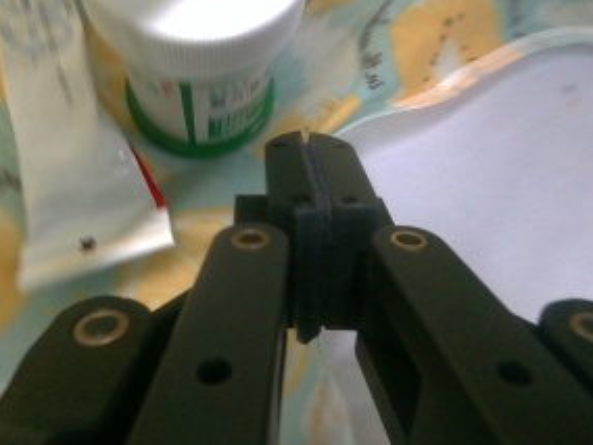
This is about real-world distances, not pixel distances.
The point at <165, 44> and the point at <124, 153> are 1.8 inches apart.
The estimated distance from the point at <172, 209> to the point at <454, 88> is 3.4 inches.
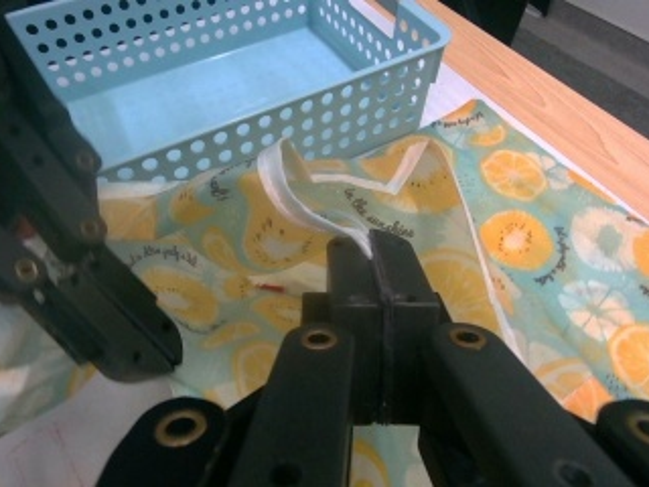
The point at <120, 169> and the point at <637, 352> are 12.3 inches apart.
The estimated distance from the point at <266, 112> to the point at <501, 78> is 11.5 inches.
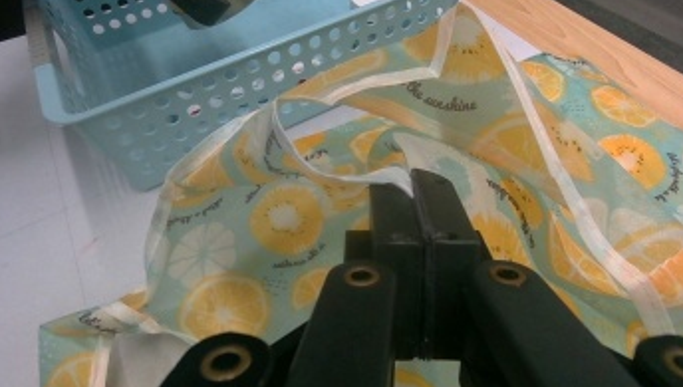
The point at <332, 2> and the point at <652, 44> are 57.6 inches apart.
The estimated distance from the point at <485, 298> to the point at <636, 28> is 71.7 inches.
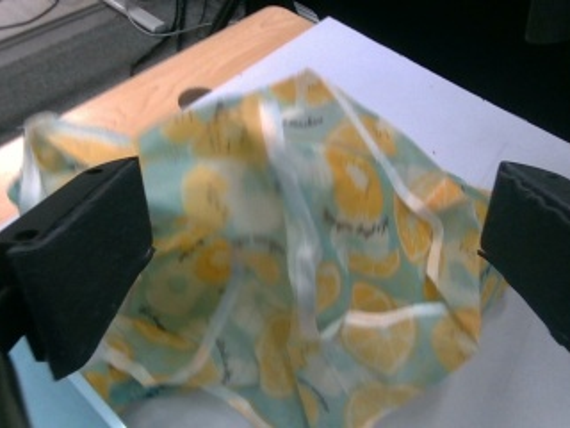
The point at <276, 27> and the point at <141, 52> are 46.8 inches apart.
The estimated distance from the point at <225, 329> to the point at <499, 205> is 6.6 inches.
